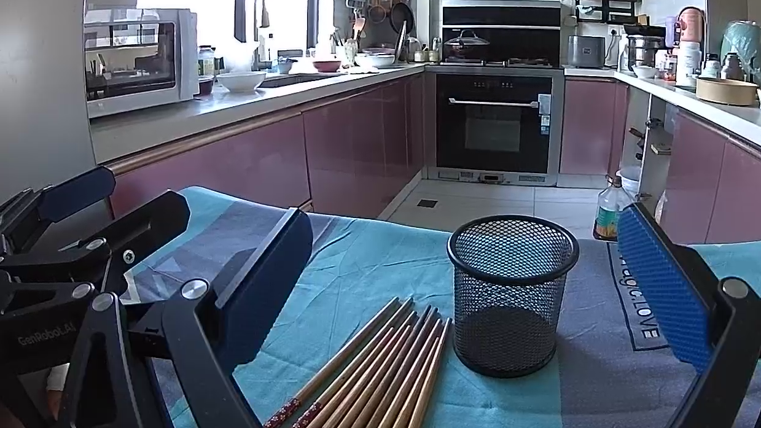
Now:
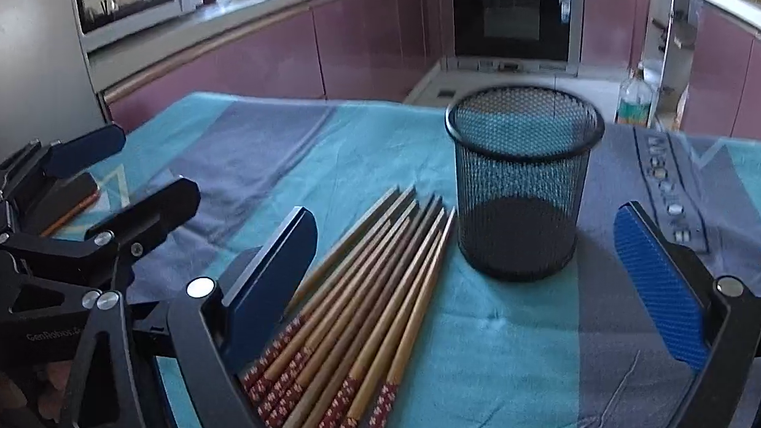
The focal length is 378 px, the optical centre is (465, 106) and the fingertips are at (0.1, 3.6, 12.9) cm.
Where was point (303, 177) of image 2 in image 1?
[308, 284]
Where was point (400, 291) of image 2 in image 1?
[405, 385]
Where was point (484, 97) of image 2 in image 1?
[477, 225]
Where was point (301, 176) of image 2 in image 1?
[306, 283]
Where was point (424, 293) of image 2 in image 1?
[426, 387]
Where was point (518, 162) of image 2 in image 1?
[507, 281]
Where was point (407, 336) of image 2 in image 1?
[413, 421]
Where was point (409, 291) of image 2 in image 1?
[413, 386]
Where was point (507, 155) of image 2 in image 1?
[497, 276]
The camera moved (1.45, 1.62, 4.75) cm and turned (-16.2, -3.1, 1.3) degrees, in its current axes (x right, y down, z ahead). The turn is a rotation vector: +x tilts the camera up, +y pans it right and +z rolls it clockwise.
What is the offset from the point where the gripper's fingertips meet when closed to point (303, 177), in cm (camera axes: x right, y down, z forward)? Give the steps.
Match in image 1: (308, 284)
Lens distortion: too large to triangulate
Estimated depth ≈ 32.3 cm
Right of the camera ≈ -15.0 cm
Down from the camera ≈ 6.6 cm
From the fingertips = (right, down, depth) − fingertips = (-15.0, 6.6, 32.3) − (0.1, 3.6, 12.9) = (-15.1, 3.0, 19.4) cm
Between the fingers? no
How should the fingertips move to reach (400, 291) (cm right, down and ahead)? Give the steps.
Match in image 1: (405, 385)
Lens distortion: too large to triangulate
Estimated depth ≈ 19.5 cm
Right of the camera ≈ -3.7 cm
Down from the camera ≈ 10.5 cm
From the fingertips = (right, down, depth) − fingertips = (-3.7, 10.5, 19.5) − (0.1, 3.6, 12.9) = (-3.8, 6.9, 6.6) cm
Between the fingers? no
